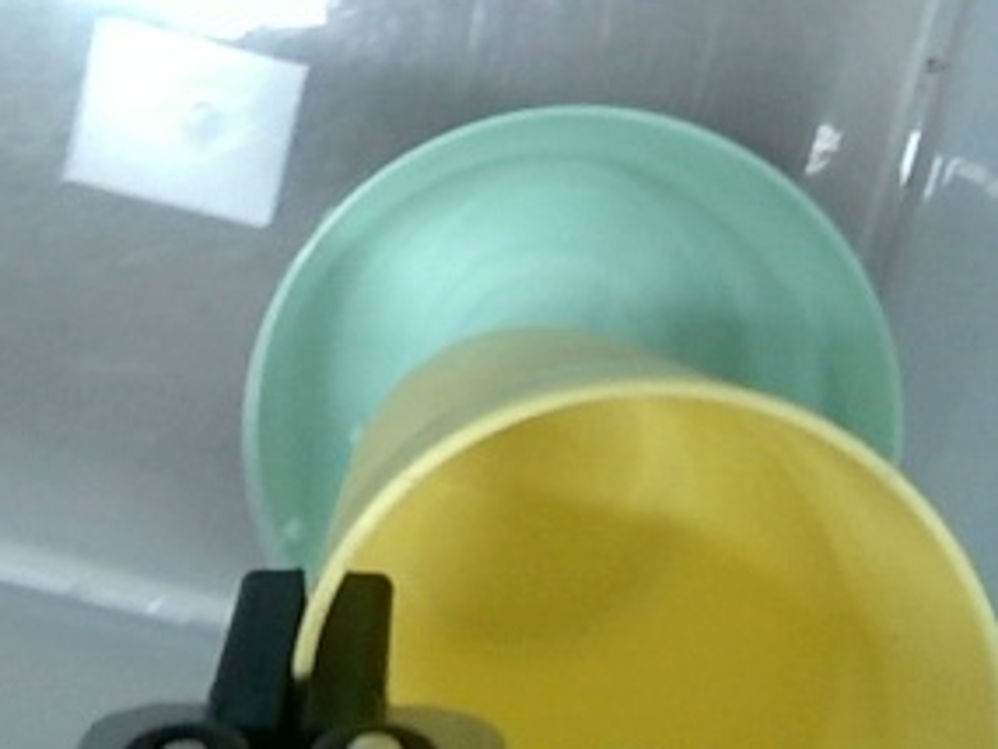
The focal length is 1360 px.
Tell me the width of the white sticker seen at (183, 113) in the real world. Looks like 4.6 centimetres.
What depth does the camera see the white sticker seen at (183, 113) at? Around 29.1 centimetres.
